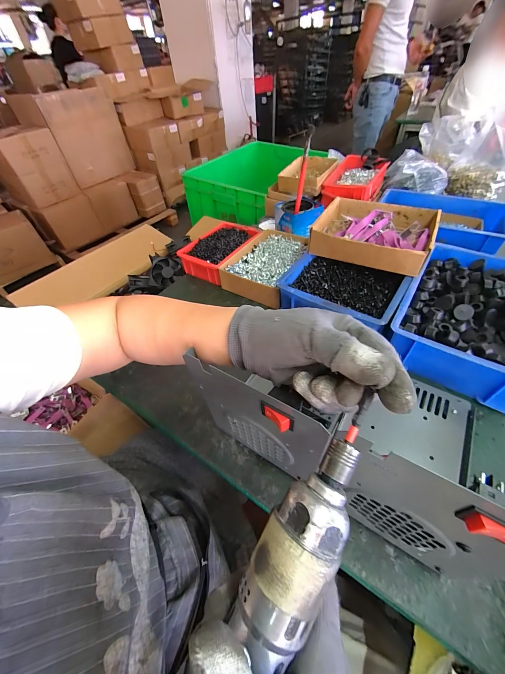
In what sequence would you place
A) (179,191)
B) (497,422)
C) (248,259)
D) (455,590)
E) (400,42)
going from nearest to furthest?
(455,590)
(497,422)
(248,259)
(400,42)
(179,191)

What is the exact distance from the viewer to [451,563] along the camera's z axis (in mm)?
242

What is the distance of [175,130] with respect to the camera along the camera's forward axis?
227.1 centimetres

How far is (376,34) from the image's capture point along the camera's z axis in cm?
150.0

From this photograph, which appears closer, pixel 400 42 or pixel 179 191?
pixel 400 42

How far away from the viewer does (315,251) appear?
546 mm

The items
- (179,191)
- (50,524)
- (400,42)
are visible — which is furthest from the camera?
(179,191)

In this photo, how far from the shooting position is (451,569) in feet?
0.820

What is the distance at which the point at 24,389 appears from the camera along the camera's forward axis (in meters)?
0.228

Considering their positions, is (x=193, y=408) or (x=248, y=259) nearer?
(x=193, y=408)

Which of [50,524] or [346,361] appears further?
[50,524]

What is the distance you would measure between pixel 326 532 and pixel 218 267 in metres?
0.534

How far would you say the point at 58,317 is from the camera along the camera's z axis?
259 millimetres

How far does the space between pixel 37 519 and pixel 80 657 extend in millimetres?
97

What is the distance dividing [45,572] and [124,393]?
0.277 meters

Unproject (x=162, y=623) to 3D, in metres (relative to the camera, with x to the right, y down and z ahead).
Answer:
(-0.087, 0.276, 0.255)

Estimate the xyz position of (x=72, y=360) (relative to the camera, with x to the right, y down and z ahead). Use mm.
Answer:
(-178, 23, 261)

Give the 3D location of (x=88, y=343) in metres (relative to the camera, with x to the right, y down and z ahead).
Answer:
(-0.178, 0.007, 0.286)

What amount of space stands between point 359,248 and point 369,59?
1.946 m

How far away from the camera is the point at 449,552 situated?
0.743 ft

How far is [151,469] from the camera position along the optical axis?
475 millimetres

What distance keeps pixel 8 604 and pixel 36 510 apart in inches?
2.04

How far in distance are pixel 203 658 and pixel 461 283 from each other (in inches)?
22.84
